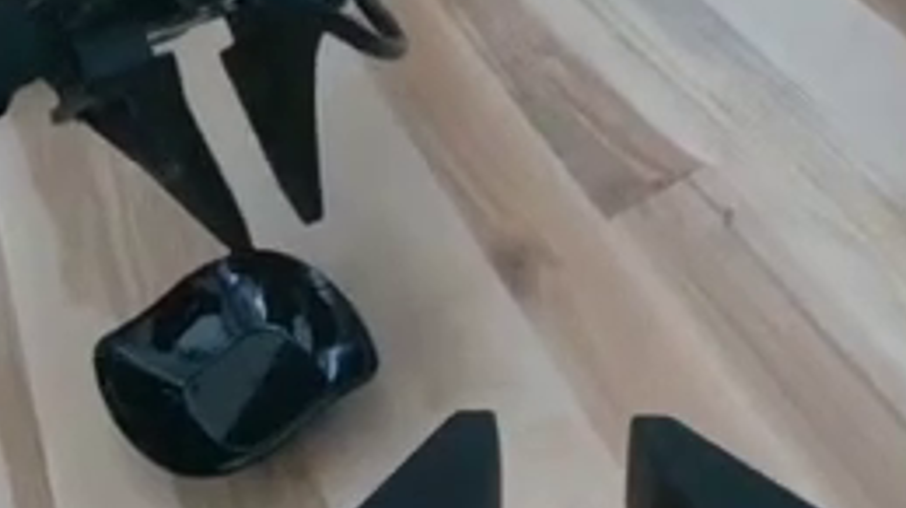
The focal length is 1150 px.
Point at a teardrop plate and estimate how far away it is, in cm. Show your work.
Location: (236, 369)
Opposite edges: (126, 438), (333, 288)
Size in pixels = √((333 − 126)² + (438 − 288)²) = 256 px
Actual size ≈ 8.4 cm
Distance from the camera = focal length × actual size / size in pixels = 1150 × 8.4 / 256 = 37.7 cm
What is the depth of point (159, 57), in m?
0.355
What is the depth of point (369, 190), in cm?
45.1
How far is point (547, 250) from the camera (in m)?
0.407
